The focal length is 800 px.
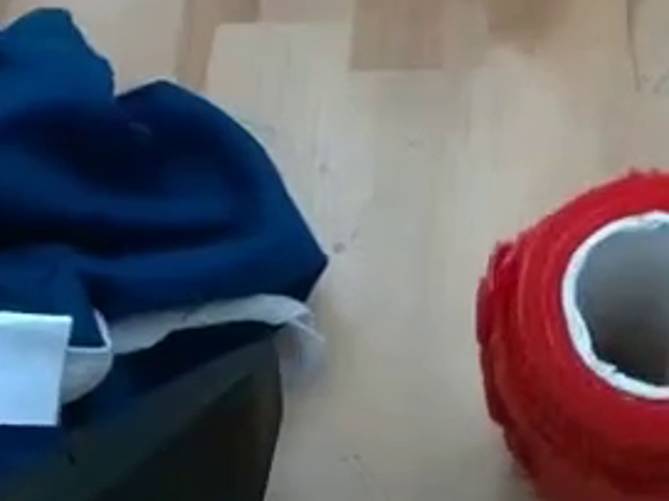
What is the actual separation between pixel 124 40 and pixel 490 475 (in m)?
0.176

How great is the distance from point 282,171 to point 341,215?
0.077ft

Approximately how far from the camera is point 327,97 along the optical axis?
243 millimetres

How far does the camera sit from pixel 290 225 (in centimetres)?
17.5

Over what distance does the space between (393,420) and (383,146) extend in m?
0.081

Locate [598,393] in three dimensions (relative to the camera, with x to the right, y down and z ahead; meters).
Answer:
(0.032, 0.018, 0.094)

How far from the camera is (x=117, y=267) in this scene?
0.153 metres

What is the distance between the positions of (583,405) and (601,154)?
0.142 meters

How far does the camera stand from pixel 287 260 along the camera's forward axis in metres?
0.173

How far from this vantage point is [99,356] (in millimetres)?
141

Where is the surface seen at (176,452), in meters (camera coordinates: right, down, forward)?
(-0.015, 0.019, 0.080)

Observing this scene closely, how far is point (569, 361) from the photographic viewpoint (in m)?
0.097

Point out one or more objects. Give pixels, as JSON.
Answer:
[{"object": "upright red tape roll", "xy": [633, 349]}]

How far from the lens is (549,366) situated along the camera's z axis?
0.098 metres

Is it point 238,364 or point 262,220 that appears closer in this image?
point 238,364

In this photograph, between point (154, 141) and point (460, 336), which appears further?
point (460, 336)

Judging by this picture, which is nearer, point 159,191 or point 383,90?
point 159,191

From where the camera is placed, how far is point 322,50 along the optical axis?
9.94 inches
